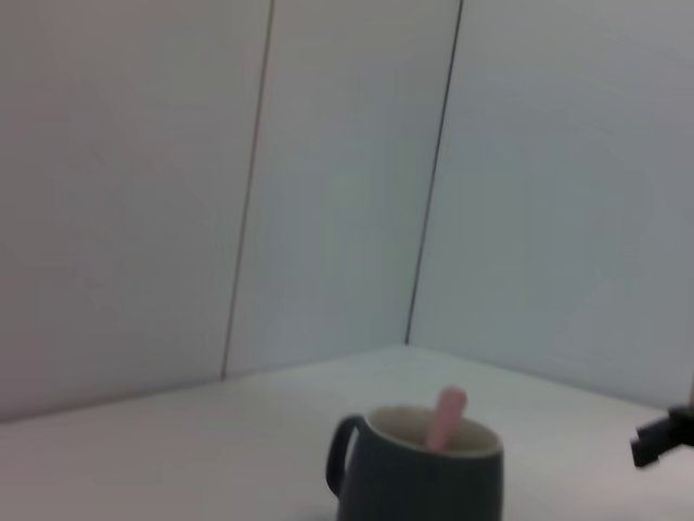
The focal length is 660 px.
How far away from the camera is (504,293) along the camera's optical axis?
3.150ft

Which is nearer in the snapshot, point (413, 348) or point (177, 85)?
point (177, 85)

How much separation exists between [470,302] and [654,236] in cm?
26.6

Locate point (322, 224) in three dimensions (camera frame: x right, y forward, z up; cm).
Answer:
(-2.1, 81.1, 4.8)

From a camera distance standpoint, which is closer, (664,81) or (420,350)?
(664,81)

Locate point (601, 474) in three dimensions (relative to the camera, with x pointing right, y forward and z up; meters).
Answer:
(0.229, 0.586, -0.186)

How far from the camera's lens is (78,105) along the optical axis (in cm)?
53.2

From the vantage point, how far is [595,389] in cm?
88.8

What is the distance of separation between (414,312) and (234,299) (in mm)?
403

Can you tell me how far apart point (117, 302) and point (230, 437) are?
160 mm

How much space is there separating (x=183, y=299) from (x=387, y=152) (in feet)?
1.222

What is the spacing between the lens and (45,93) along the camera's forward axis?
0.508 metres

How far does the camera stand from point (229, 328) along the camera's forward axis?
0.718 metres

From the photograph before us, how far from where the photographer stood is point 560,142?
2.996 ft

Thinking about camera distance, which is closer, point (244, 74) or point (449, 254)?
point (244, 74)

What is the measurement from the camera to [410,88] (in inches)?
35.77

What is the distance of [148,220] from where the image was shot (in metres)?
0.605
